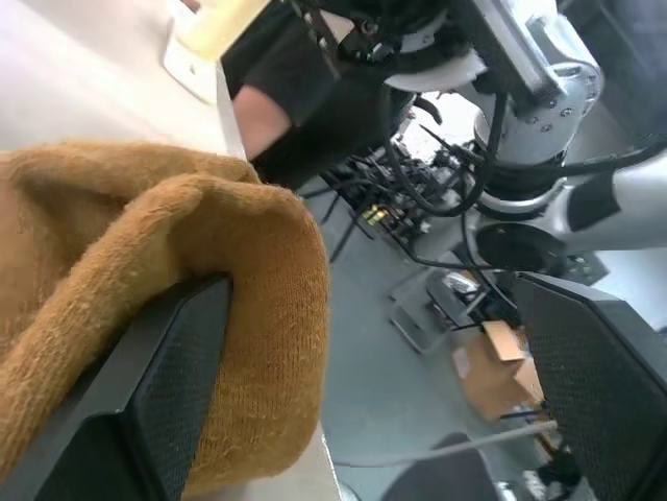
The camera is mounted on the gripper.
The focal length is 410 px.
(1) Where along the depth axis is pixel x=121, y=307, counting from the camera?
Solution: Looks like 6.7cm.
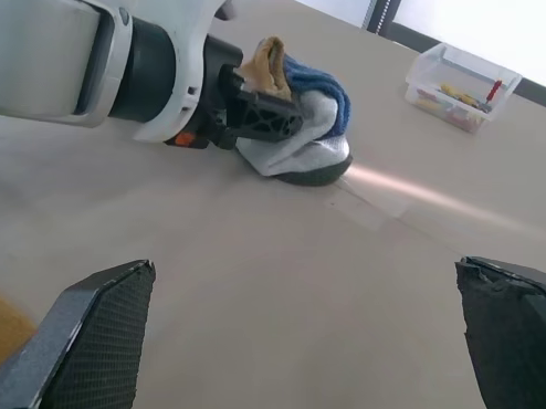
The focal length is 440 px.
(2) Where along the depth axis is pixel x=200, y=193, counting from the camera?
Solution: Looks like 28.4cm.
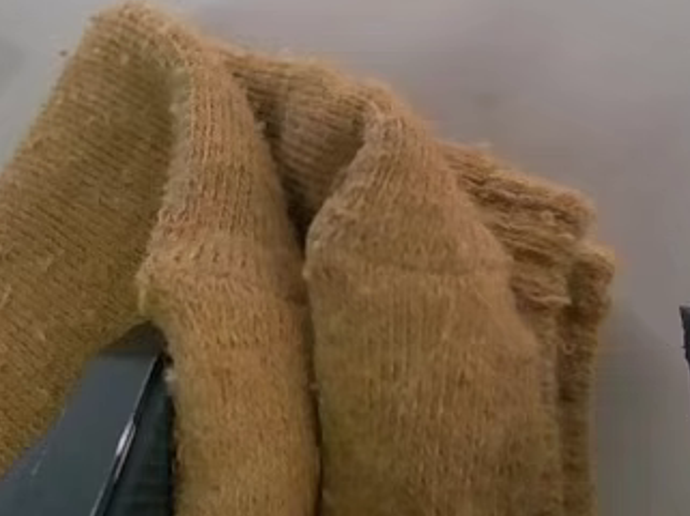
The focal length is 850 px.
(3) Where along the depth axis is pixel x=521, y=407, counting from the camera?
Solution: Looks like 8.0cm.
